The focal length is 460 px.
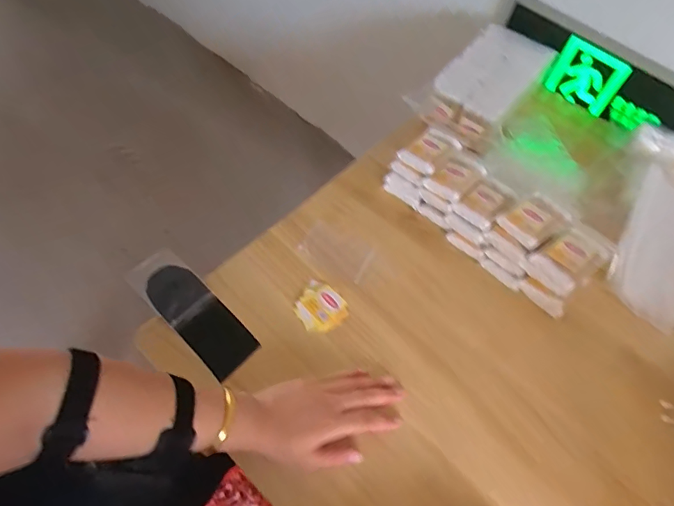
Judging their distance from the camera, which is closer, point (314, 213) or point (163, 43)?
point (314, 213)

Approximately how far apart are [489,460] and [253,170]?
862mm

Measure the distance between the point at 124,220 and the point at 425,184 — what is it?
0.853 meters

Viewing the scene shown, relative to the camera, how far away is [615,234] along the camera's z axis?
2.039ft

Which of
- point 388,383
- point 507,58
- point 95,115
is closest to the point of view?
point 388,383

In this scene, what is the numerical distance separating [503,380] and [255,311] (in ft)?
1.123

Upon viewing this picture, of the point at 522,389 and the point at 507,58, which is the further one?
the point at 507,58

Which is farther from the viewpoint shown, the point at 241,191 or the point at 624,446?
the point at 241,191

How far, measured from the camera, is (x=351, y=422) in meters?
0.488

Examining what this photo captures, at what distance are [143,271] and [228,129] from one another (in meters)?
0.519

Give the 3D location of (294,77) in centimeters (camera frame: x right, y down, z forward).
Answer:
(-9.3, -37.9, 98.9)

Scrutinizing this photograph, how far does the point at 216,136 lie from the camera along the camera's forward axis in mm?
1031

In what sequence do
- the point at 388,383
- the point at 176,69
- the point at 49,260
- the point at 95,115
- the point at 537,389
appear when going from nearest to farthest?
the point at 388,383
the point at 537,389
the point at 176,69
the point at 95,115
the point at 49,260

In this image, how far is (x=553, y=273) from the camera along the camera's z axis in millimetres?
540

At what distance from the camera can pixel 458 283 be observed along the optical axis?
625 millimetres

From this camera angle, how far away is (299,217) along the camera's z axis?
2.099 feet

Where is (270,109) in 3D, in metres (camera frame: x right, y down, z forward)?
(-0.155, -0.333, 1.063)

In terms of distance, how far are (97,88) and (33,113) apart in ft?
0.660

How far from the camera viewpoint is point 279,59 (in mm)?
909

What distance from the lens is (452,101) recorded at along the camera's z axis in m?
0.676

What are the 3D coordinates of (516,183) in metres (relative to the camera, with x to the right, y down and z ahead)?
(0.243, -0.094, 0.618)

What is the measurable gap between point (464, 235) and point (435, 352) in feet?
0.526

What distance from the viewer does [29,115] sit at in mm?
924
